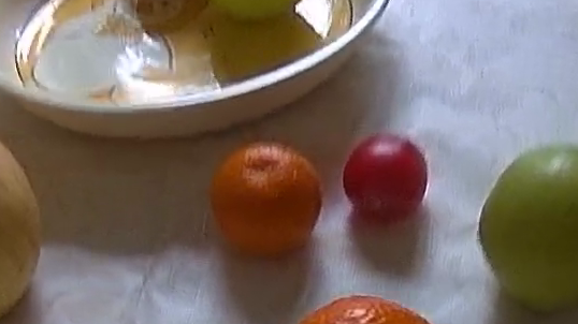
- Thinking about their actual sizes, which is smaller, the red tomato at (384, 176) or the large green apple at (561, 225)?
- The red tomato.
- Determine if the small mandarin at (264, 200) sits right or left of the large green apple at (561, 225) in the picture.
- Left.
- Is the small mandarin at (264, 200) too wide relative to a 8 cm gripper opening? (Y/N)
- N.
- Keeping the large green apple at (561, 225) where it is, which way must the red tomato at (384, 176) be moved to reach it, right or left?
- Right.
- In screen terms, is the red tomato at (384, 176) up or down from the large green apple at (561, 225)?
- Up.
